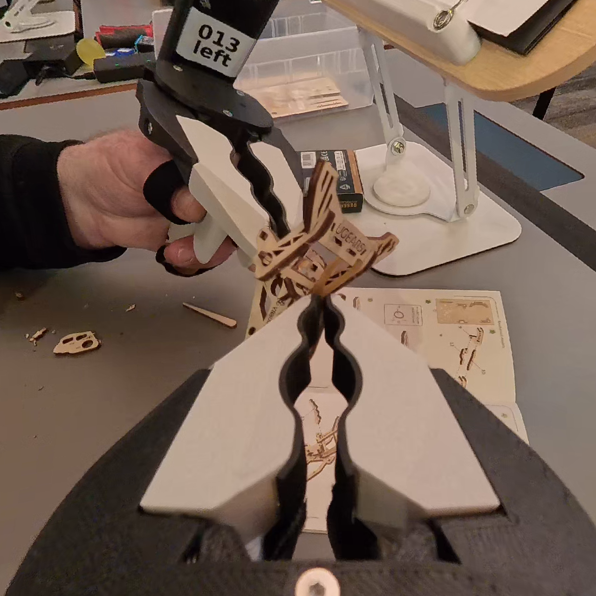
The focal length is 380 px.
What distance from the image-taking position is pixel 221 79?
266mm

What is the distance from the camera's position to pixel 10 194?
300 mm

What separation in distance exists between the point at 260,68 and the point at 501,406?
48.8 centimetres

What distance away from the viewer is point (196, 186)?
0.19 metres

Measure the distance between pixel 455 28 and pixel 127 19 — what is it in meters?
1.07

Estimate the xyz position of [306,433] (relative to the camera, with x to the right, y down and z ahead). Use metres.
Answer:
(0.007, 0.091, 0.235)

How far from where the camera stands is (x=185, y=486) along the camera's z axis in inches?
2.56

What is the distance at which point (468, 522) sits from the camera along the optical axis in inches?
2.23

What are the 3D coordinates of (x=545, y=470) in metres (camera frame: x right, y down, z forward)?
(0.047, 0.033, 0.064)

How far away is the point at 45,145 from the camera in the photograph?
301 mm

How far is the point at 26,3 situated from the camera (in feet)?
3.01

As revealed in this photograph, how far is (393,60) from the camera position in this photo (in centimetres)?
74.6

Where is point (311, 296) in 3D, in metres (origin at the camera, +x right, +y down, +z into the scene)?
(0.006, 0.001, 0.128)

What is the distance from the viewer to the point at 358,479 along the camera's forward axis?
0.07 meters
